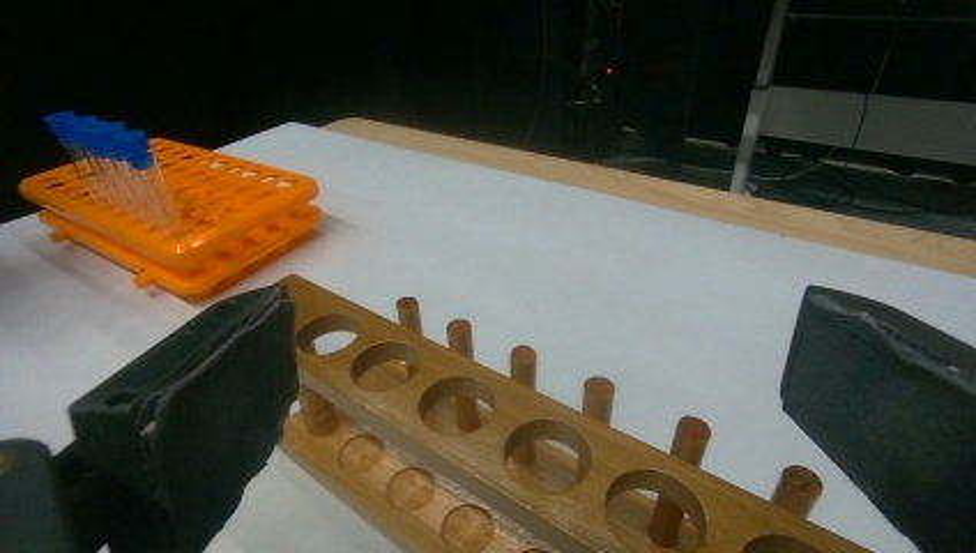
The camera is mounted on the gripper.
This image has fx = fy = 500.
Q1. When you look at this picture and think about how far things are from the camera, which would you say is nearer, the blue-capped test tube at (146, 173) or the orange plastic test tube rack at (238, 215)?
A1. The blue-capped test tube.

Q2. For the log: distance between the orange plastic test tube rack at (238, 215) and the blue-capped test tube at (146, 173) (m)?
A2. Around 0.061m.

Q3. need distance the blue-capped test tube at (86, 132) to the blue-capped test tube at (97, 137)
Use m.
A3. Around 0.011m.

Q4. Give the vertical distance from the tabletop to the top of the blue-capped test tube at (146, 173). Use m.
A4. Around 0.113m.

